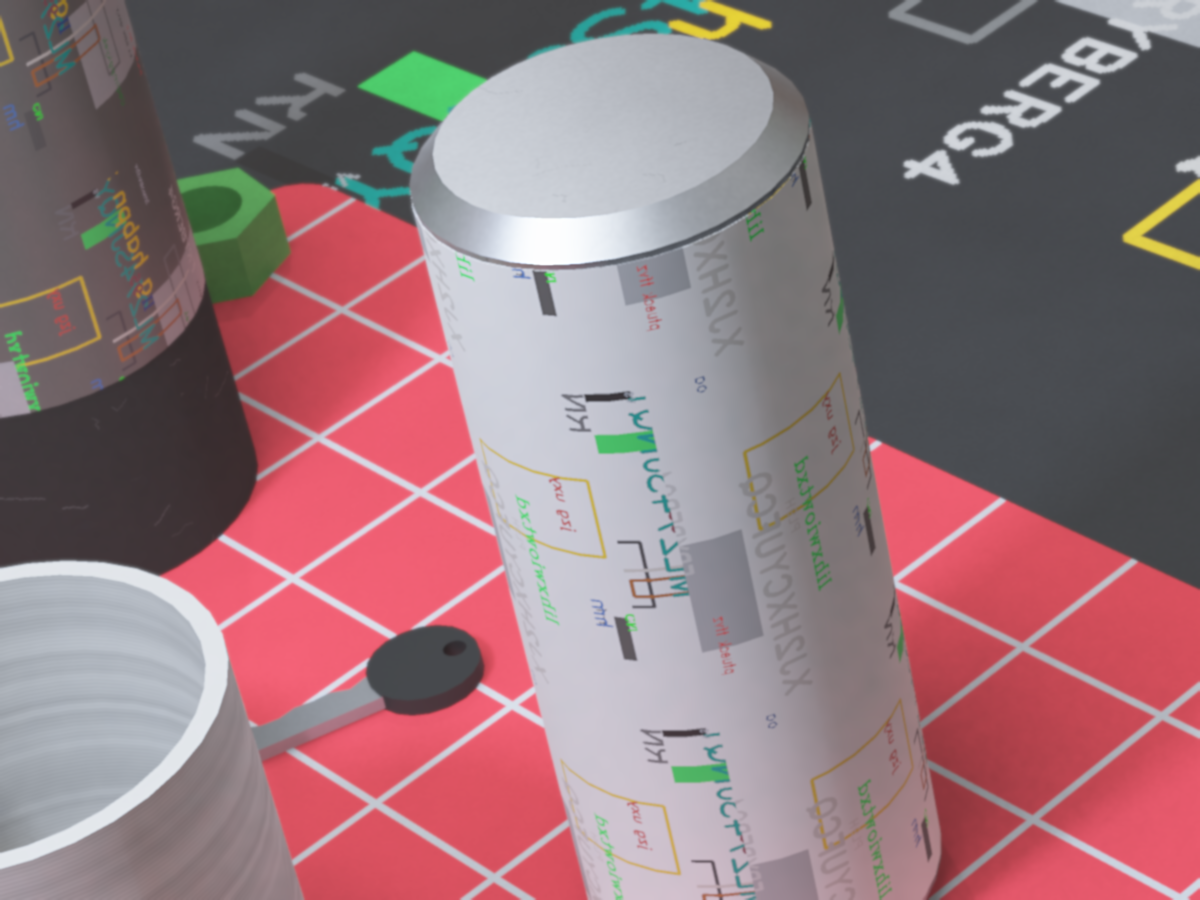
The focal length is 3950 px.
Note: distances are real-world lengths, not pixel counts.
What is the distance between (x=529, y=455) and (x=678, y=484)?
0.066 ft

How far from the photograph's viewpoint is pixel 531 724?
0.631 m

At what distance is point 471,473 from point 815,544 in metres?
0.170

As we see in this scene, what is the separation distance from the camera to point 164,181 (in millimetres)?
662

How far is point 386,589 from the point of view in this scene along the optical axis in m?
0.667

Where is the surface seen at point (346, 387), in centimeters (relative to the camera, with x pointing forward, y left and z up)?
(72.0, 4.6, 1.1)

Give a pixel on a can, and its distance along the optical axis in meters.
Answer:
(680, 472), 0.513 meters

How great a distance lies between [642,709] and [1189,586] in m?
0.127

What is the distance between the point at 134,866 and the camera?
50.9cm

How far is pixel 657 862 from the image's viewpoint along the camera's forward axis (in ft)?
1.822

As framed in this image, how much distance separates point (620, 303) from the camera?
1.632 ft

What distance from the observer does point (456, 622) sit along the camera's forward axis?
656 mm

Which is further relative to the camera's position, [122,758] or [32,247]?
[32,247]

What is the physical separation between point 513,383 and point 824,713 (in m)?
0.069

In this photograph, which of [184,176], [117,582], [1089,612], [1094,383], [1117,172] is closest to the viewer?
[117,582]

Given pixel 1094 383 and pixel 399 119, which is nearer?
pixel 1094 383

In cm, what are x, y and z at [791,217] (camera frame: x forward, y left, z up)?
(50.5, -2.4, 3.0)

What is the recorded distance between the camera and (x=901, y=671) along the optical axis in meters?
0.557
